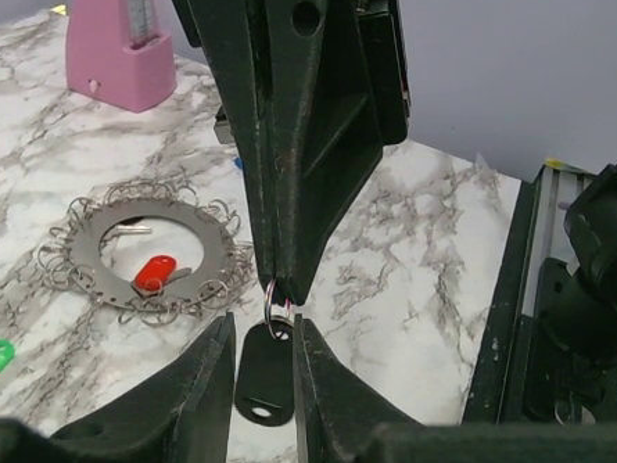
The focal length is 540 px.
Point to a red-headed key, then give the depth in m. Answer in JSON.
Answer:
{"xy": [155, 271], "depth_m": 0.424}

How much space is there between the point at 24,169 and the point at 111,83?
159 millimetres

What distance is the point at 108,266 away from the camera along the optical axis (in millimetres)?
430

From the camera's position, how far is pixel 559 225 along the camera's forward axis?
601mm

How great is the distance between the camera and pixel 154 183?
0.52 meters

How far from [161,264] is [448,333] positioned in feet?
0.79

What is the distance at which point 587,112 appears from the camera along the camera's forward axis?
650 millimetres

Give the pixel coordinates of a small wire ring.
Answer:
[279,294]

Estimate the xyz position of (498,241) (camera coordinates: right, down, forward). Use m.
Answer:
(0.192, 0.011, 0.557)

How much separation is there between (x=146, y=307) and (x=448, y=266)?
0.28 meters

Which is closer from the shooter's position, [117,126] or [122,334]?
[122,334]

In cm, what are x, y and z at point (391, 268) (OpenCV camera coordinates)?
(7.5, 3.4, 49.3)

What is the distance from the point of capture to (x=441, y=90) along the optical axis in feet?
2.28

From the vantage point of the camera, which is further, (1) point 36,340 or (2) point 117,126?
(2) point 117,126

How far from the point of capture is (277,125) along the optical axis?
158 mm

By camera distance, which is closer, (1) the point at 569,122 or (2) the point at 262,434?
(2) the point at 262,434

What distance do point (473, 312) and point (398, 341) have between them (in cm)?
8.5

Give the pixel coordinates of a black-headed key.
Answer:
(262,374)

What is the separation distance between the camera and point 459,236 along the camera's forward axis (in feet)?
1.81

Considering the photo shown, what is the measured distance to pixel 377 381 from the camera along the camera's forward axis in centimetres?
39.3
